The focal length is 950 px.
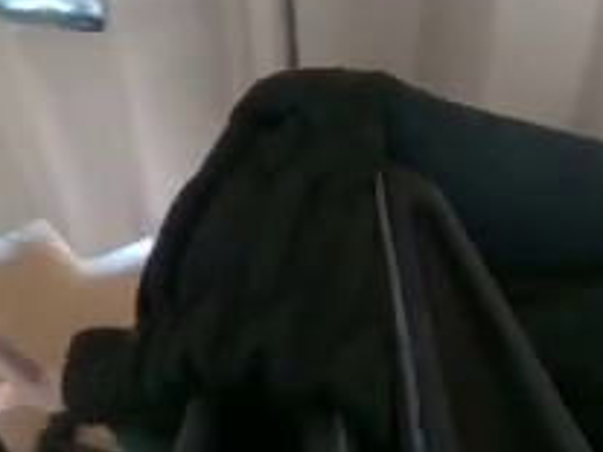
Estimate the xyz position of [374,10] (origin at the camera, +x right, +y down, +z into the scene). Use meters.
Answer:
(0.072, -0.214, 0.938)

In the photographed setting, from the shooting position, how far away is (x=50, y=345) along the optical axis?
1.421 m

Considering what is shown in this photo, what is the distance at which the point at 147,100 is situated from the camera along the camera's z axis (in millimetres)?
1123

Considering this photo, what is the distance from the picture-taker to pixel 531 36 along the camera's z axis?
0.922 meters

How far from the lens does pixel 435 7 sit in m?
0.923

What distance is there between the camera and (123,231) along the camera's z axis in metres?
1.393

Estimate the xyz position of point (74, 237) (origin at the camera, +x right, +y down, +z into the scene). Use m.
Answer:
(-0.339, 0.018, 1.384)

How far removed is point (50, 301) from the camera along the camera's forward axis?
1472 mm

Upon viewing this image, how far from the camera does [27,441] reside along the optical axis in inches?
52.46

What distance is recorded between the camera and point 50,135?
1.210m

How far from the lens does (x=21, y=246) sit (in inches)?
59.05

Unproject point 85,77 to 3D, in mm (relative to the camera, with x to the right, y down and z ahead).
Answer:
(-261, -179, 1125)
